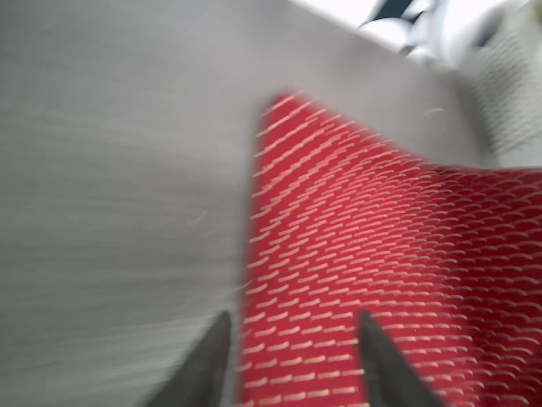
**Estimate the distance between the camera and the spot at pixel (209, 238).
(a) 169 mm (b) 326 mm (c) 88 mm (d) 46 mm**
(a) 169 mm

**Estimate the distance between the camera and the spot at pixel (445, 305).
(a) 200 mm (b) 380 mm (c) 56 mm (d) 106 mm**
(a) 200 mm

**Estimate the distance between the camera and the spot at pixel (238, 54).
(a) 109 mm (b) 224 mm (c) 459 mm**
(b) 224 mm

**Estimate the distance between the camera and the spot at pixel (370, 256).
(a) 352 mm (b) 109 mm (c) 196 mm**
(c) 196 mm

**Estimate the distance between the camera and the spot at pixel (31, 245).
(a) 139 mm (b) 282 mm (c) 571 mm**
(a) 139 mm

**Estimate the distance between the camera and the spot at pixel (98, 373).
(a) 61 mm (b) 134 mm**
(b) 134 mm

